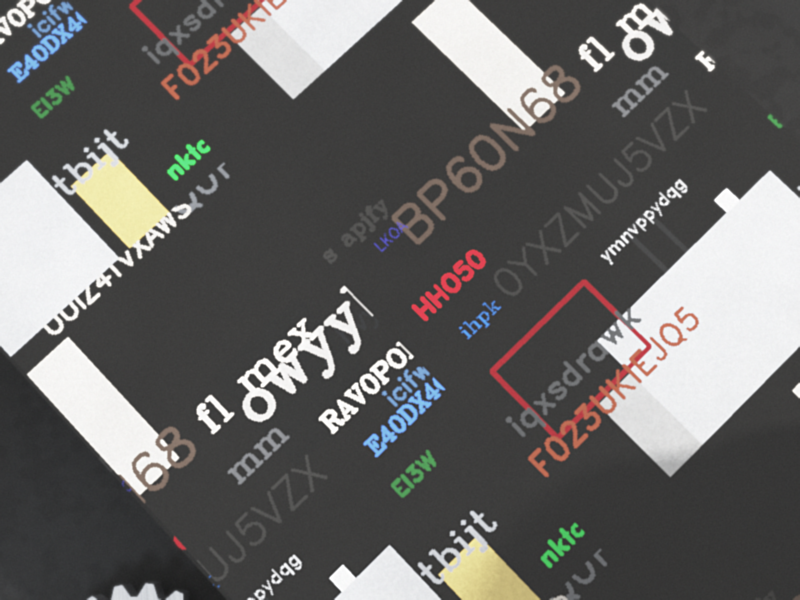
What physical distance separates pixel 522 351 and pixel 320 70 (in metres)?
0.079

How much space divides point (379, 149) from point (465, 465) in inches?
2.87

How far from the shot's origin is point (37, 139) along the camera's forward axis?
0.855 feet

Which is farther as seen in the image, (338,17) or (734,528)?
(338,17)

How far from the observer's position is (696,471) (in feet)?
0.807

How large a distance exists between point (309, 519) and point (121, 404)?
0.048 meters

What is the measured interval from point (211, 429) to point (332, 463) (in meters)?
0.027

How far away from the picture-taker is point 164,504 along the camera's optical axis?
0.807ft

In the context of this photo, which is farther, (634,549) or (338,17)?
(338,17)

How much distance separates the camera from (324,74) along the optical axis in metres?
0.263

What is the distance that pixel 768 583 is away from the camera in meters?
0.242

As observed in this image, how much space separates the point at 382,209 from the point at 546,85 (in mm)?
47

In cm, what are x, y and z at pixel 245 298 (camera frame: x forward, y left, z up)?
(25.4, 3.4, 0.0)

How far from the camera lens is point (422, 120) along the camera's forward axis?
26.0cm

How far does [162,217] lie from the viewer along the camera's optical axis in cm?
25.7

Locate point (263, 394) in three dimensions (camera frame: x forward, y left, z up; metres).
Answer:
(0.250, 0.030, -0.021)

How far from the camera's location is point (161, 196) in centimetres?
25.8

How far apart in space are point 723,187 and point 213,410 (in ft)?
0.404

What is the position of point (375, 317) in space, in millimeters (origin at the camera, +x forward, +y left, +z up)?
(253, 5, -4)

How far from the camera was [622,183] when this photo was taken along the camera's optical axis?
0.257 metres
